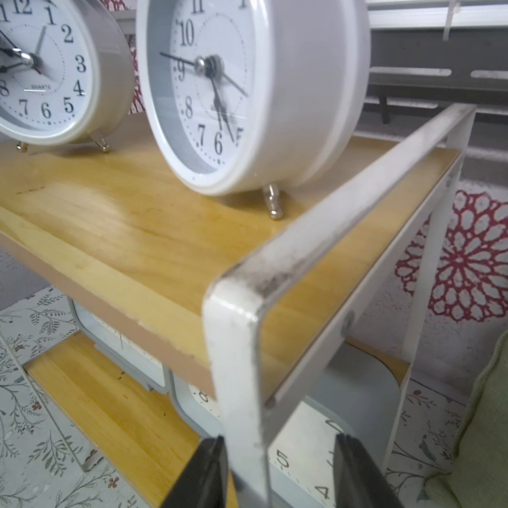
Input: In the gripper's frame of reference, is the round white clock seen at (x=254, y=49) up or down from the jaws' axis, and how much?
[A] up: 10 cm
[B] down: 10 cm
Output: A
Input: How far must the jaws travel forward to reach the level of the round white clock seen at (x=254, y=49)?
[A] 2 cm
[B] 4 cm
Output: B
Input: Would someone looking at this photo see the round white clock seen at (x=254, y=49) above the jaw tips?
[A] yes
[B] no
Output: A
